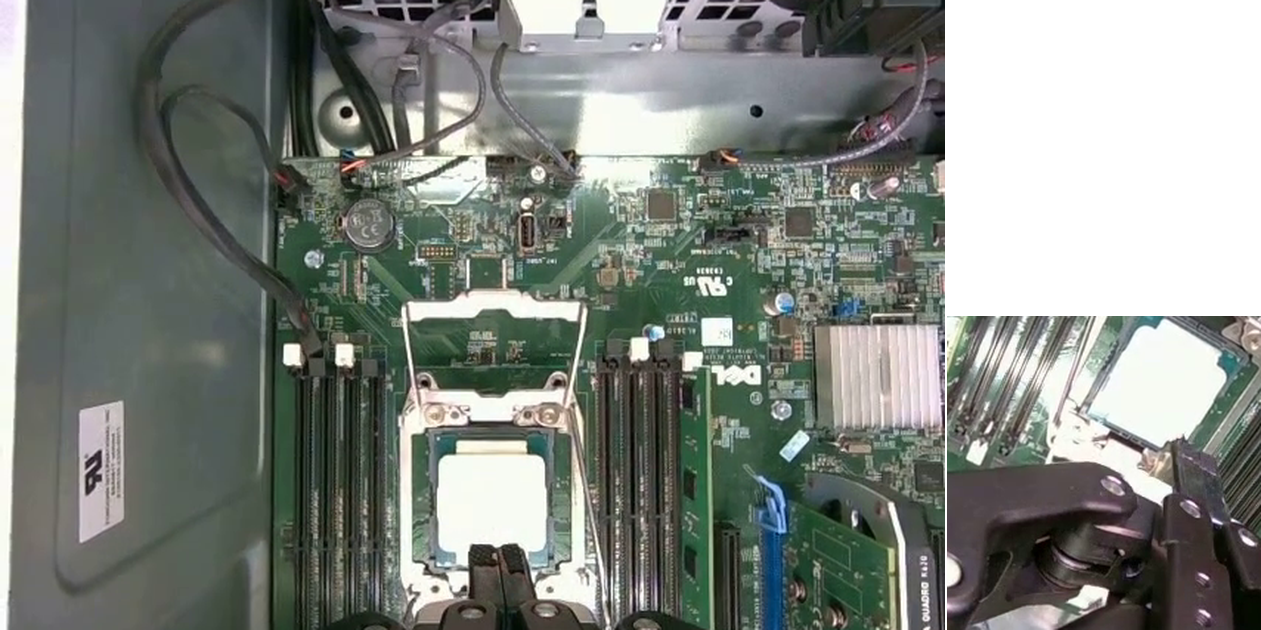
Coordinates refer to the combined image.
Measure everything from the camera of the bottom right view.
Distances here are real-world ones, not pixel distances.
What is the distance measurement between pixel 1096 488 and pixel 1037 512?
0.064 feet

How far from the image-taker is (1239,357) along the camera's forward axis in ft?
0.70

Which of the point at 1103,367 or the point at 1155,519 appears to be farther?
the point at 1103,367

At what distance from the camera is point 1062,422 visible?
0.765 ft

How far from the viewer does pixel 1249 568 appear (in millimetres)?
112

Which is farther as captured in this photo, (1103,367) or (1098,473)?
(1103,367)

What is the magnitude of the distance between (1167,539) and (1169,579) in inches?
0.59

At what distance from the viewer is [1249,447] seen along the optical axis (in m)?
0.24

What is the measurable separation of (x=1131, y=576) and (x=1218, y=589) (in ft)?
0.08

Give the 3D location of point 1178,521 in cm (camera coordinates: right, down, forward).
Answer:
(1.6, 1.0, 11.1)

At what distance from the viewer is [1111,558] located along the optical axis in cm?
11.2

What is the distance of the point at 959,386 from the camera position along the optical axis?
0.23 metres

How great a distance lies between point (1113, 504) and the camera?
4.32 inches

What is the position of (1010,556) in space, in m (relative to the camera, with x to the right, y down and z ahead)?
(-0.018, 0.016, 0.100)

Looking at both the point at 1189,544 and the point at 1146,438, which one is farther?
the point at 1146,438

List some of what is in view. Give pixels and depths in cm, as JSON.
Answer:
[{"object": "cpu", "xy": [1162, 379], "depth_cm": 21.7}]

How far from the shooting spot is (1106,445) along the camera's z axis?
0.24 metres

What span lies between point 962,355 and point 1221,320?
106 mm
